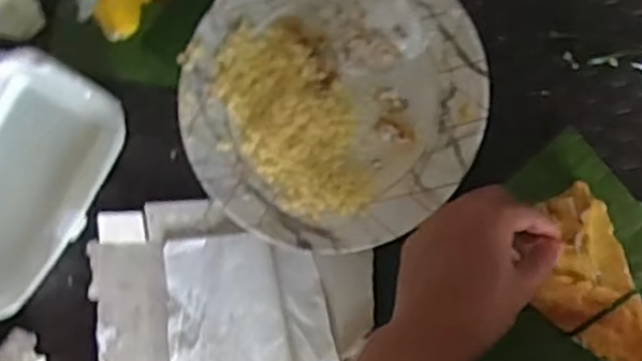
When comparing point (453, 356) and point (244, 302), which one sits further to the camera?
point (244, 302)

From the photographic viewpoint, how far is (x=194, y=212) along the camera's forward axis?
1.908 ft

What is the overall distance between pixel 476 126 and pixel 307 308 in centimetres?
17.8

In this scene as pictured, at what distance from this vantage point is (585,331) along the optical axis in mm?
513

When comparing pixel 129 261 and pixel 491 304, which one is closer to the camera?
pixel 491 304

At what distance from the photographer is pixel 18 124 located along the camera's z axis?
588 millimetres

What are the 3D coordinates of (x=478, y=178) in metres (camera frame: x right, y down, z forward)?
(0.113, -0.001, 0.547)

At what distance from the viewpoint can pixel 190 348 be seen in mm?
579

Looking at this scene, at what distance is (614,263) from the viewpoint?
0.51 metres

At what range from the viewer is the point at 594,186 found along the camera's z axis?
0.53 m

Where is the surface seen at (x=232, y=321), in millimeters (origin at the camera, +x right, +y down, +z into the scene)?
(-64, 103, 572)

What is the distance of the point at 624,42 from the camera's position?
20.71 inches

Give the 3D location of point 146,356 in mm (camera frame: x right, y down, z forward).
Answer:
(-128, 130, 582)

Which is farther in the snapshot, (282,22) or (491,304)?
(282,22)

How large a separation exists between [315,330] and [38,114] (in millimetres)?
259

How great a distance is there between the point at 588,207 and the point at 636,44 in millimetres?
121

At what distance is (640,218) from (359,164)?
7.92 inches

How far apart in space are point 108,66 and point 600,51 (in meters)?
0.36

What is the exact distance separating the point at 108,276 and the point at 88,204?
0.181ft

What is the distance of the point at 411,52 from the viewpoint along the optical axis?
54.9cm

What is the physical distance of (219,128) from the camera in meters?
0.57
